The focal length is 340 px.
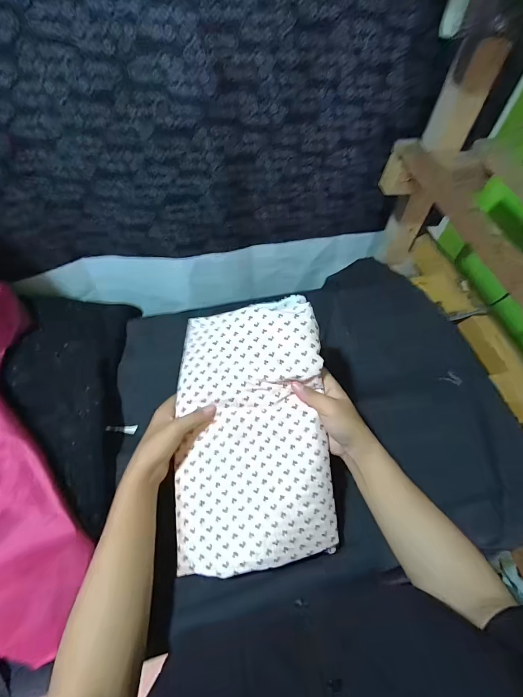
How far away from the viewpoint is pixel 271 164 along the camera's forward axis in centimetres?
62.1

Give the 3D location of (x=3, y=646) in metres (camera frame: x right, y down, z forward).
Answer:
(-0.260, 0.301, 0.346)

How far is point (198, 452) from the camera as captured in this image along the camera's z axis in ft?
1.417

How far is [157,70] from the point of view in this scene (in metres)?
0.473

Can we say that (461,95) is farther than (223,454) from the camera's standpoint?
Yes

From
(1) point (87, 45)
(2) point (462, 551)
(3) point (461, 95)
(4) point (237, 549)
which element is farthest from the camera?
(3) point (461, 95)

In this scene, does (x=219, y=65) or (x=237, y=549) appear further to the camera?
(x=219, y=65)

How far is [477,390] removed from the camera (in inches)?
22.06

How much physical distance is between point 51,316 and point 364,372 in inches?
23.80

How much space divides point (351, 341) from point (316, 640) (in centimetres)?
43.6

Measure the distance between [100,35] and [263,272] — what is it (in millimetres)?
500

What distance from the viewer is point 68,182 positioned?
595mm

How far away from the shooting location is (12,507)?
38.4 cm

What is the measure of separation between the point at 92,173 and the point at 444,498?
75.4 centimetres

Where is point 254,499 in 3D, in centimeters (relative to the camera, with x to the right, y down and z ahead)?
(-0.8, 18.1, 41.1)

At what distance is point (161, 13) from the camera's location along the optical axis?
430 mm

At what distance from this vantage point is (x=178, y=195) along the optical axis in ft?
2.054

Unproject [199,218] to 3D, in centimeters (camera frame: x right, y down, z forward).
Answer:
(-12.3, -25.6, 67.5)

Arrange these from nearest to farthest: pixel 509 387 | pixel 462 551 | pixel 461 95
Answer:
pixel 462 551, pixel 461 95, pixel 509 387

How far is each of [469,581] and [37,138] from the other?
80.6 cm

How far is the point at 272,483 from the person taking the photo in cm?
41.0

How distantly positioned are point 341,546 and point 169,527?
213mm

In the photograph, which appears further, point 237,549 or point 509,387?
point 509,387
